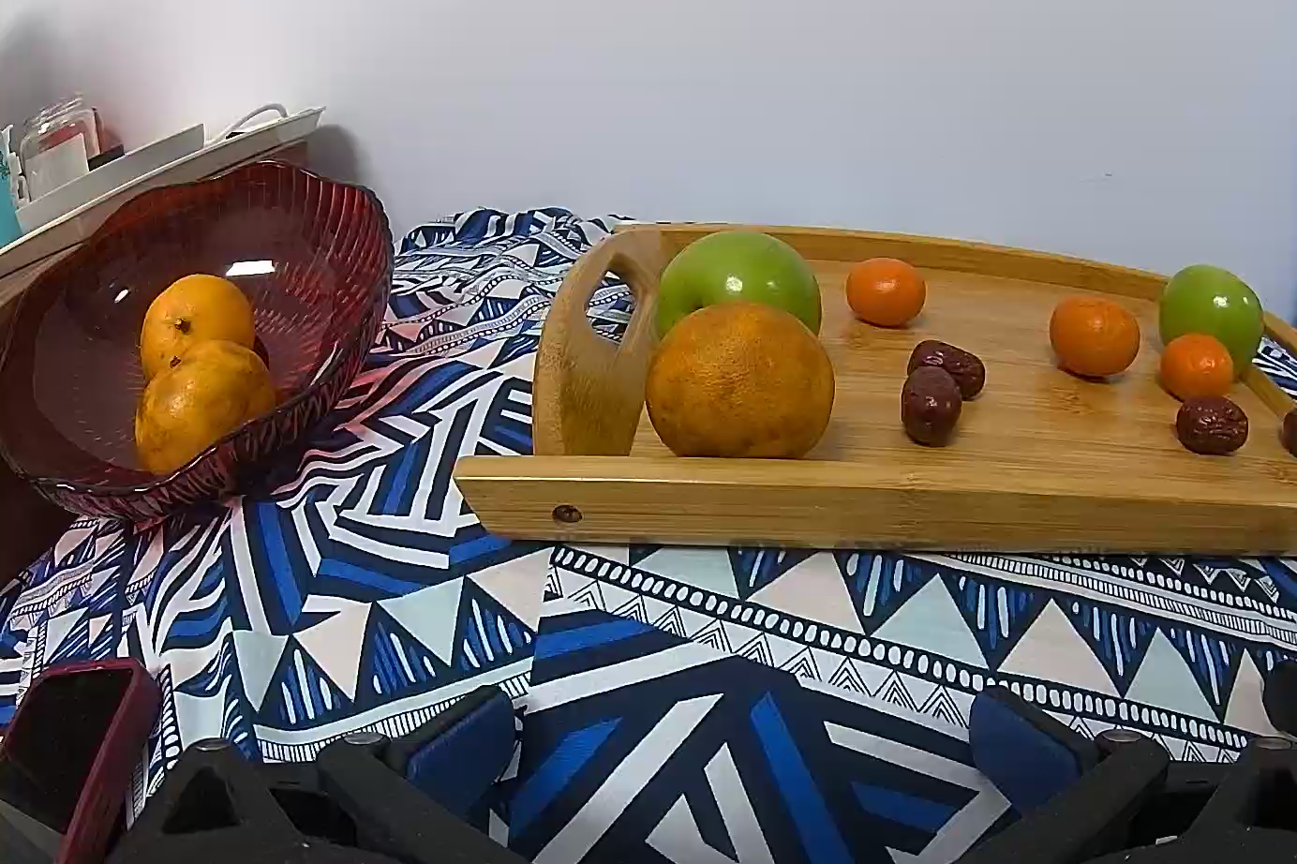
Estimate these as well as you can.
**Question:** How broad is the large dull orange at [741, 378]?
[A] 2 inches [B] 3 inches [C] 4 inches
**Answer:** [A] 2 inches

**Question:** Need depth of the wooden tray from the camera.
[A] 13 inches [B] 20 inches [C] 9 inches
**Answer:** [C] 9 inches

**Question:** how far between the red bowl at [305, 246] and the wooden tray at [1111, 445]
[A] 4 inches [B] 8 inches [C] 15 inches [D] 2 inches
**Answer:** [C] 15 inches

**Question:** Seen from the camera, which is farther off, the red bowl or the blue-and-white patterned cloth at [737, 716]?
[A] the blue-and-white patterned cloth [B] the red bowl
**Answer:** [B] the red bowl

